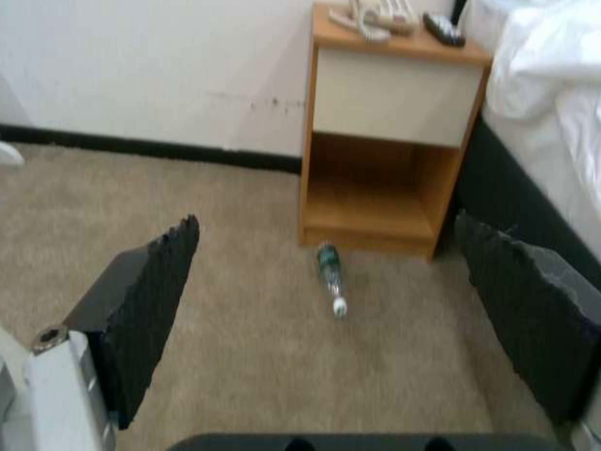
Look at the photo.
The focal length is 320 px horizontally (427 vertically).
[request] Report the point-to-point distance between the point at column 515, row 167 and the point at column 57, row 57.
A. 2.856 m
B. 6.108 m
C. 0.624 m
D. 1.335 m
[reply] D.
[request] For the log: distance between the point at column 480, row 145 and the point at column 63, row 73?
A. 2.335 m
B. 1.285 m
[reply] B.
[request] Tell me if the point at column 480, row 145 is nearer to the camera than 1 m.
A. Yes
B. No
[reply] A.
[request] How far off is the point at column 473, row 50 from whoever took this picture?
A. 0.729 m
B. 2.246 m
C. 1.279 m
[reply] A.
